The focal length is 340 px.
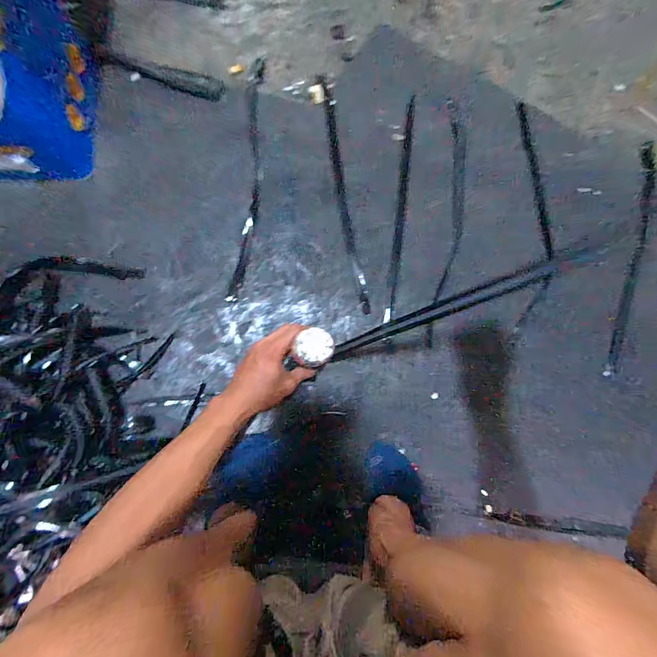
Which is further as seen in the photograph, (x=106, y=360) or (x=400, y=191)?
(x=400, y=191)

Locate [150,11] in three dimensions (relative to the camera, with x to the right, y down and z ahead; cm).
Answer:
(-30.4, -54.1, 58.8)

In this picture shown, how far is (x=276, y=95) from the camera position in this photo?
0.60 metres

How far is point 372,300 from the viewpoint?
0.61 m

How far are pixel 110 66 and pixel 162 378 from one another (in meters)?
0.50

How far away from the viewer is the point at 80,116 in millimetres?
532

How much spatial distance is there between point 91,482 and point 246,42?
0.77m

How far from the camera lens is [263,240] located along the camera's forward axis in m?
0.60

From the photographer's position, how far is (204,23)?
0.62 metres

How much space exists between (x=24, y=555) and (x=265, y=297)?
45.4cm

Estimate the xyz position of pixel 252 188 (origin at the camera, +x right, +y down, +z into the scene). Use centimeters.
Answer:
(-13.3, -24.4, 60.1)

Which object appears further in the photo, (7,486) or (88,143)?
(88,143)

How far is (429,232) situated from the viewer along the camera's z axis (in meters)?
0.63

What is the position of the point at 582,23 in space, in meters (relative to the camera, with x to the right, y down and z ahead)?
(0.523, -0.629, 0.710)

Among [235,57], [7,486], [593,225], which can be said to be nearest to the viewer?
[7,486]

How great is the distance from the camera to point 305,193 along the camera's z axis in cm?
61.6

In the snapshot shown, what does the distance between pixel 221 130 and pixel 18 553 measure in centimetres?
66.8

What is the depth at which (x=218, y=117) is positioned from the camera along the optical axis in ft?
1.94

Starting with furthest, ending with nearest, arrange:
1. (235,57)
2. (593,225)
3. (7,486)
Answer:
1. (235,57)
2. (593,225)
3. (7,486)

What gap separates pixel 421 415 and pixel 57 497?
536 millimetres

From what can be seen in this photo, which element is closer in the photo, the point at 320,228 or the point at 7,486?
the point at 7,486

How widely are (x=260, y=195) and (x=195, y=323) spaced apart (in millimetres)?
248

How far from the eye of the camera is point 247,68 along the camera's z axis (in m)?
0.63
